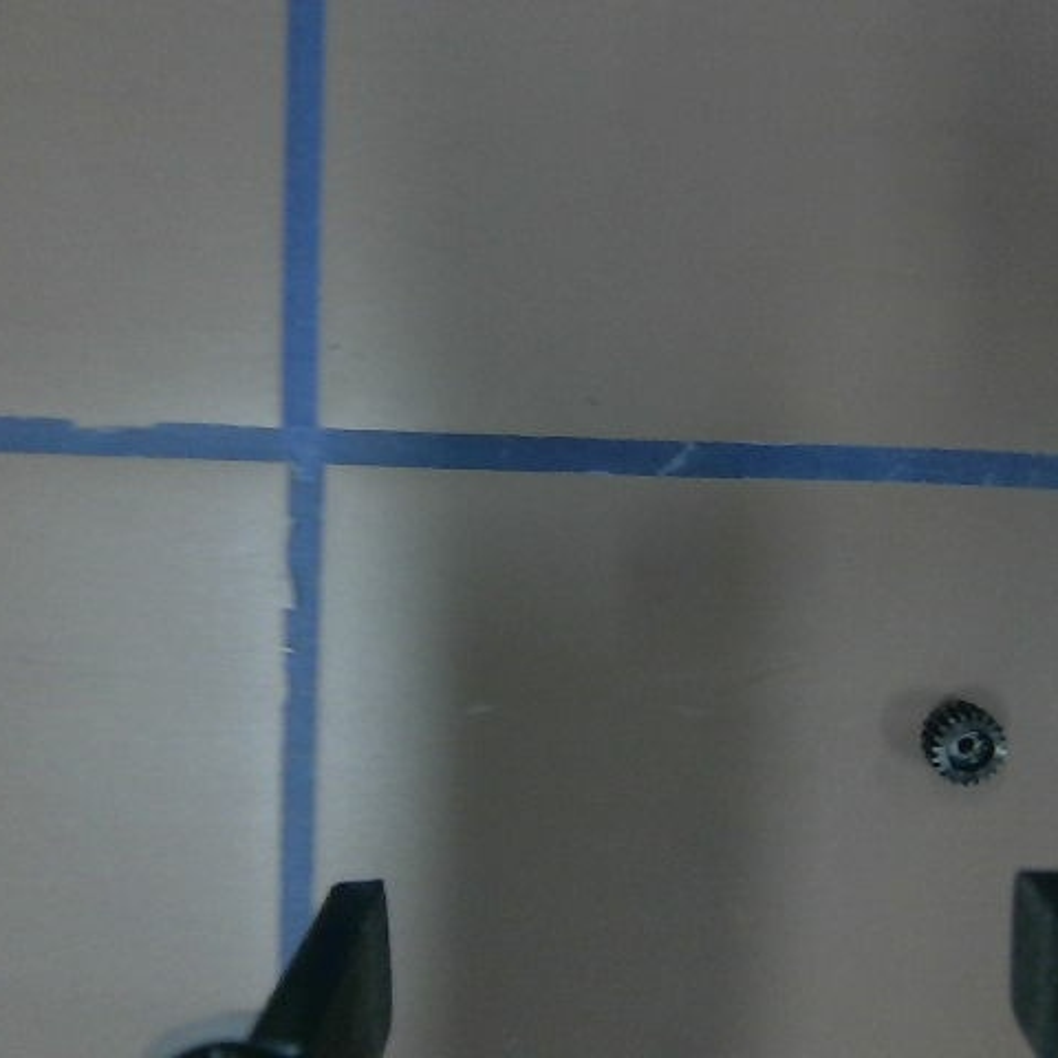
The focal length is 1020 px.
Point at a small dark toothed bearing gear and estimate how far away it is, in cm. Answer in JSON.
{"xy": [964, 739], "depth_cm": 29.5}
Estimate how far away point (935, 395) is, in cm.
28.3
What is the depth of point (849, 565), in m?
0.290
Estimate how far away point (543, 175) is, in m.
0.275
